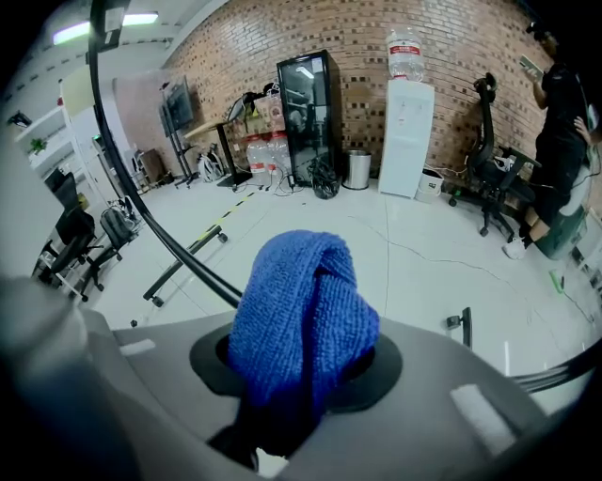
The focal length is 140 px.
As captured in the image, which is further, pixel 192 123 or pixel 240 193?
pixel 192 123

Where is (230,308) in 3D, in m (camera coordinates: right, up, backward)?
(-0.259, -0.272, -0.504)

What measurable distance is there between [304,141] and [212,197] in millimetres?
1108

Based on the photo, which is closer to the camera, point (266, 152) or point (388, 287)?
point (388, 287)

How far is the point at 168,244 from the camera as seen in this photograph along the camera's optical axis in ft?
0.656

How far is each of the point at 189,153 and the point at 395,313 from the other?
350.5 cm

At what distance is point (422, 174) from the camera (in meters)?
0.769

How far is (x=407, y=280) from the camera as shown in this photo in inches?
19.28

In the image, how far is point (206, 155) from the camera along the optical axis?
1764 millimetres

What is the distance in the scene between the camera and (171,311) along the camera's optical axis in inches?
19.70

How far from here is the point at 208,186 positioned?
5.742ft

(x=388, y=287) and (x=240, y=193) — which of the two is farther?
(x=240, y=193)

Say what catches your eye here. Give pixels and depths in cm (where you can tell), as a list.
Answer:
- cloth (301, 305)
- fridge (308, 117): 82.6 cm

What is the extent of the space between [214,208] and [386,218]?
1.361 metres

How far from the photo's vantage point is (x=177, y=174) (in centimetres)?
281.9

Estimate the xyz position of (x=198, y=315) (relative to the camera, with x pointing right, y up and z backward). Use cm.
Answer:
(-41.2, -31.6, -48.8)

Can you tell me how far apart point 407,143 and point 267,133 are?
1.099 metres

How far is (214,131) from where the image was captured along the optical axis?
5.345 feet
